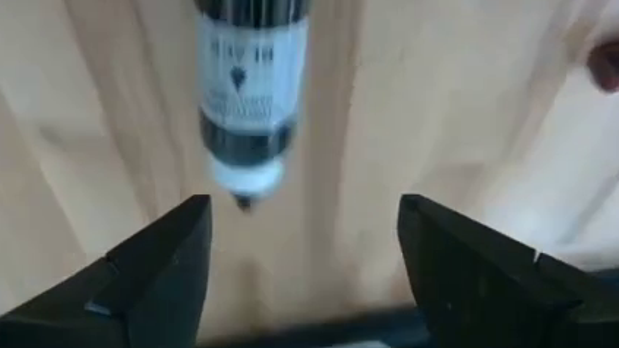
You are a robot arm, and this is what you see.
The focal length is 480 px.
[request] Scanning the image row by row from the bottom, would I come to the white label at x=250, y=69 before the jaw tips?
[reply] no
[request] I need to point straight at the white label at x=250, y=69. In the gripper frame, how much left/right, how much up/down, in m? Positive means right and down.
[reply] -0.017, -0.025
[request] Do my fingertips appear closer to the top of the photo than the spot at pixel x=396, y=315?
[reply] yes
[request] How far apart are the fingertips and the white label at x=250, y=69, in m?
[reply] 0.053
